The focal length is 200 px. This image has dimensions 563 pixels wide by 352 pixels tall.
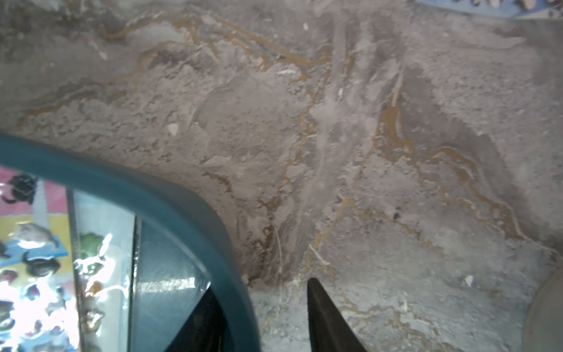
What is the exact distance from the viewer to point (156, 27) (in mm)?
99

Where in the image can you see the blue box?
(183,197)

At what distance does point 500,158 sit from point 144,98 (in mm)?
213

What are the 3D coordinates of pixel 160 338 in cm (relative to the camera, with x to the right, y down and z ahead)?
(-6.1, 7.7, 9.8)

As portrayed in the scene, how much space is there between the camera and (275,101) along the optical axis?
0.111m

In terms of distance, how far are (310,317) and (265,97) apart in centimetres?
10.3

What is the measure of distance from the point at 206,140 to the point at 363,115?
0.090 m

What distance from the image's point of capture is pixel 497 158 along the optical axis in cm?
13.7

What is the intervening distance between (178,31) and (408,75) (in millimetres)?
129

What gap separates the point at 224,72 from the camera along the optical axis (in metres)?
0.106

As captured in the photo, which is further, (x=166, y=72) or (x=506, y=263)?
(x=506, y=263)

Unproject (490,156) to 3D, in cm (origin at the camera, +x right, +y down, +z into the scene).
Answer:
(12.9, -1.1, 13.6)

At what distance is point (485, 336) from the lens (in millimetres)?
145

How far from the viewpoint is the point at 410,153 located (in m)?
0.127

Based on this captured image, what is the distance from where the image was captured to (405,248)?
0.131 metres

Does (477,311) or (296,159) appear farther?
(477,311)

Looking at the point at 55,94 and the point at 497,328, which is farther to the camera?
the point at 497,328

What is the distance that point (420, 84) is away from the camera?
0.125 metres
